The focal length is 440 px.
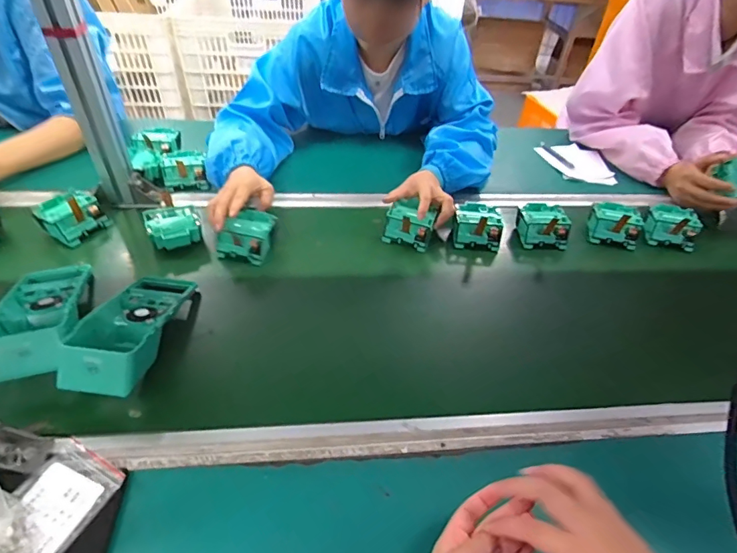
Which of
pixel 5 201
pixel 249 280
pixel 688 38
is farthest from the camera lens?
pixel 688 38

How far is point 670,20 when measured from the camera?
852 millimetres

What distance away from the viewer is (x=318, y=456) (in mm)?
447

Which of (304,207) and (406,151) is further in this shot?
(406,151)

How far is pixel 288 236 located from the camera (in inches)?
27.70

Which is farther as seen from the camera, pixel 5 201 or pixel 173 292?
pixel 5 201

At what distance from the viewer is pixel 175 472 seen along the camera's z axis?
0.424m

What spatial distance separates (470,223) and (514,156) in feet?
1.113

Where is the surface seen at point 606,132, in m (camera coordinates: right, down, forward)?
(0.479, -0.290, 0.890)

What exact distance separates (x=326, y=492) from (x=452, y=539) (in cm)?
12.9

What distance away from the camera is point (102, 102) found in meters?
0.628

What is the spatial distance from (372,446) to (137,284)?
373 mm

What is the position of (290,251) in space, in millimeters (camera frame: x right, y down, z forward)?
(-120, -39, 685)

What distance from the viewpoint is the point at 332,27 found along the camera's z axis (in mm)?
809

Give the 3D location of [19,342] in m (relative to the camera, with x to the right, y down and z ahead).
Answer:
(-0.369, 0.070, 0.468)

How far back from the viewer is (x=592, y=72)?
0.964 m

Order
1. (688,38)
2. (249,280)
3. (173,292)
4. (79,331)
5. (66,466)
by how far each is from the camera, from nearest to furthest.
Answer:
(66,466), (79,331), (173,292), (249,280), (688,38)

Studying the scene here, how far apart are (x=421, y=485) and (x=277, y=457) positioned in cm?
14.4

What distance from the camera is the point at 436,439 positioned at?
1.528 ft

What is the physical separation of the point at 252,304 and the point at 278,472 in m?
0.281

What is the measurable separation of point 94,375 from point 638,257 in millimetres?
778

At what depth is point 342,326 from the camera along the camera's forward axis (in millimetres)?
681

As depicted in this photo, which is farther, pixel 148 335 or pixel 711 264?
pixel 711 264
